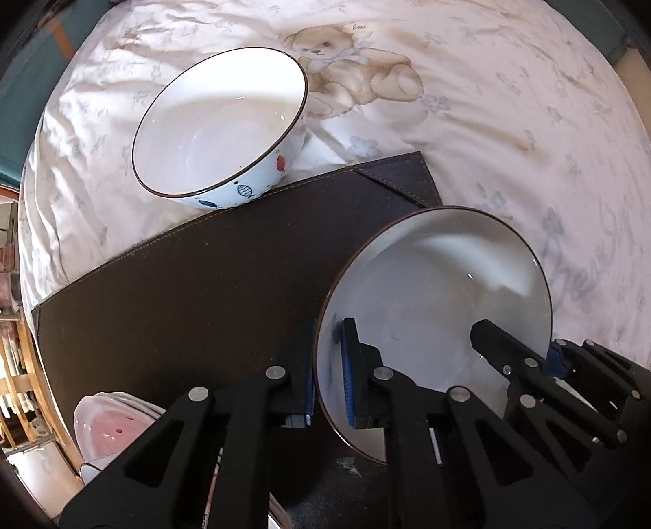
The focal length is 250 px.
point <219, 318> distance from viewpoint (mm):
143
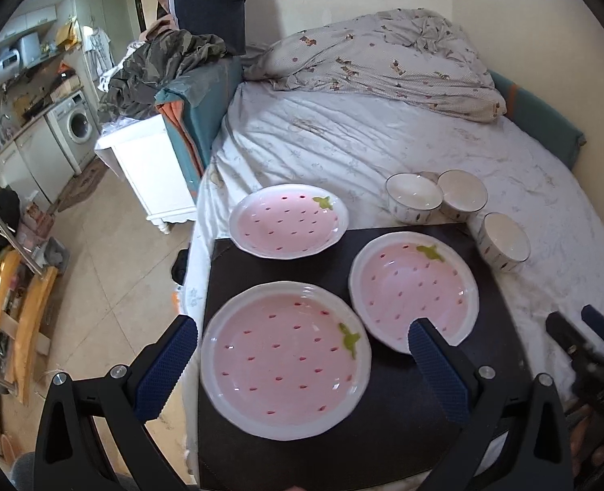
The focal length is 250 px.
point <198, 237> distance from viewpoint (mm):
416
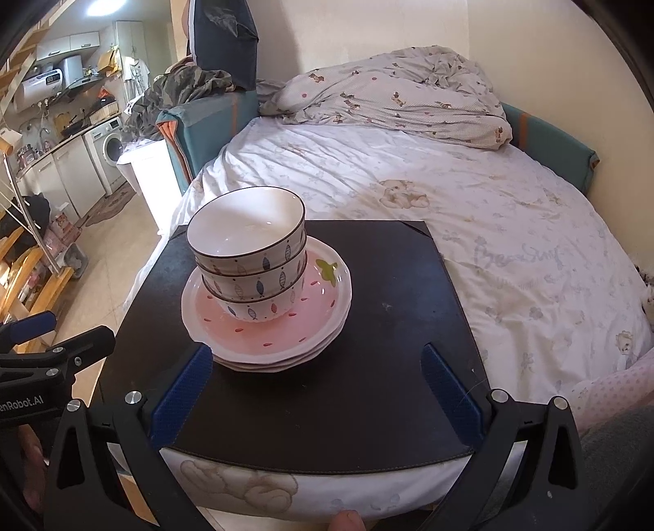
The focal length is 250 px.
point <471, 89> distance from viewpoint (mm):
871
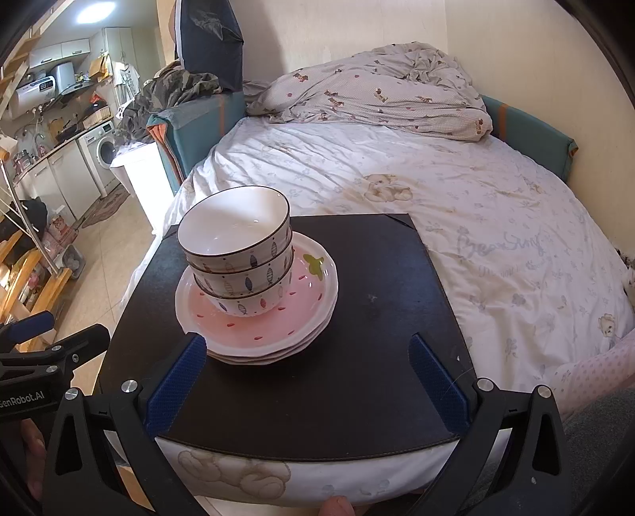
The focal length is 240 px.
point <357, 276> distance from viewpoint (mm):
335
